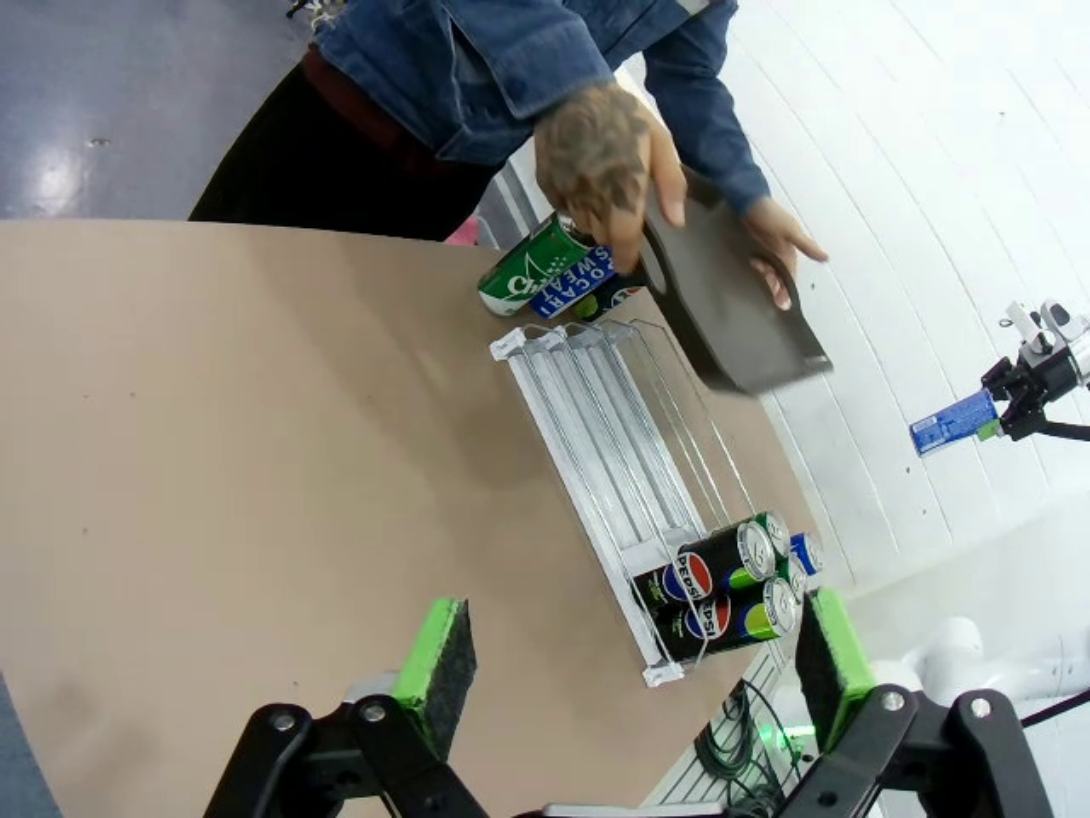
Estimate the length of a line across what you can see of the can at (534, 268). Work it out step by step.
Physical size ≈ 4.6 cm
Edge pixels: (516, 246), (545, 281)
Apparent size = √((545 − 516)² + (281 − 246)²) = 45 px
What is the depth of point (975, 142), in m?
1.409
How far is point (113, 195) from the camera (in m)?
1.272
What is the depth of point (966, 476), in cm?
161.7
